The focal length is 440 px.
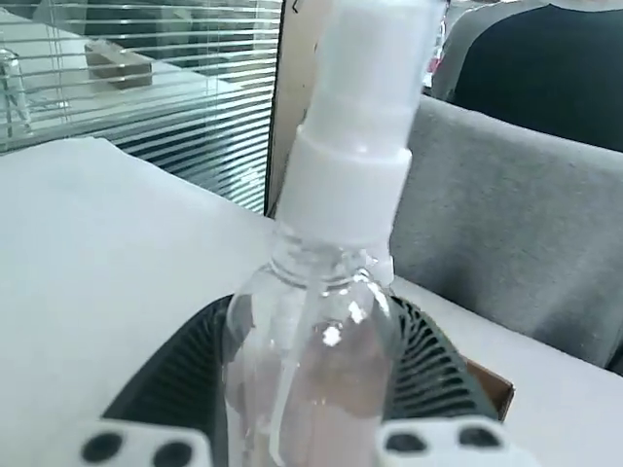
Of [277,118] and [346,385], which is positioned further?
[277,118]

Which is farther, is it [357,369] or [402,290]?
[402,290]

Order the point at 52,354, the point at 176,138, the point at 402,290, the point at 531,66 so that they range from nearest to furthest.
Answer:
the point at 52,354
the point at 402,290
the point at 531,66
the point at 176,138

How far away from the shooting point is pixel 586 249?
0.400 m

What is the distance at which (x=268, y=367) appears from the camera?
10.4 cm

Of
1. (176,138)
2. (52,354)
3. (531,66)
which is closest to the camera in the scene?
(52,354)

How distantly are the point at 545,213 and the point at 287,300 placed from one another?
37.2 centimetres

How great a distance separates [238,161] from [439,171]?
0.803 meters

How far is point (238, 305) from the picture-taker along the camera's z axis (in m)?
0.111

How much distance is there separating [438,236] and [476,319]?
0.096 meters

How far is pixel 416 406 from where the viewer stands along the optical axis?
88mm

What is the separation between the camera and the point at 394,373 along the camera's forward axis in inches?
3.84

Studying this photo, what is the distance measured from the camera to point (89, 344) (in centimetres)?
36.8

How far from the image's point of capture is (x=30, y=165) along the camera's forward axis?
23.47 inches

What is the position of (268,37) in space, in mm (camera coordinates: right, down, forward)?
(-129, -482, 1080)

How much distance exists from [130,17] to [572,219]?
773mm

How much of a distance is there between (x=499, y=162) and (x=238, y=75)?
798mm

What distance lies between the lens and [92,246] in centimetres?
47.4

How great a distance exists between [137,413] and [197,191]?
0.552 metres

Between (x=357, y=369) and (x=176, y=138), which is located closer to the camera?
(x=357, y=369)

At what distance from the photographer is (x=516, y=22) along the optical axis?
65.7 cm

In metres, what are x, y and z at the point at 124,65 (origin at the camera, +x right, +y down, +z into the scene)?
(-0.358, -0.307, 0.803)

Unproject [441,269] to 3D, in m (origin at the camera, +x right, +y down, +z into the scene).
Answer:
(0.134, 0.040, 0.488)
